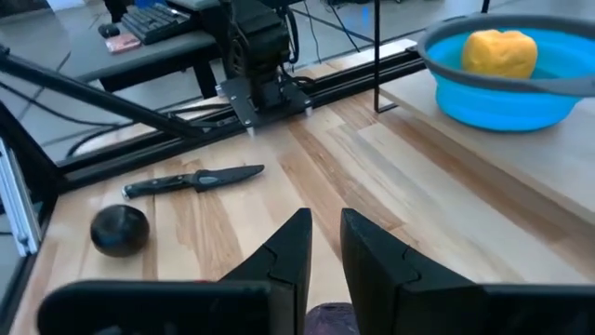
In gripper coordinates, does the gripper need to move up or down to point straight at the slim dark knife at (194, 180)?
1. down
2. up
1

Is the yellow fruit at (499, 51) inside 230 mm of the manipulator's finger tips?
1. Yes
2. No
2

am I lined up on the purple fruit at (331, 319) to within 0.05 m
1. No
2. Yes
1

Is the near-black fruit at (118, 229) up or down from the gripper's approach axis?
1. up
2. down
2

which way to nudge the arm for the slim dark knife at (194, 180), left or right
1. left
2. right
1

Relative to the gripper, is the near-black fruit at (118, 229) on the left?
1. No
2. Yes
2

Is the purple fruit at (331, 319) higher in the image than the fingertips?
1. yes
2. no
2

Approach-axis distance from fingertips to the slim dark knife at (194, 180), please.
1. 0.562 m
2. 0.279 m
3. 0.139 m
2

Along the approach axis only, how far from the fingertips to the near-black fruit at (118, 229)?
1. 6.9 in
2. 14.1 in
1

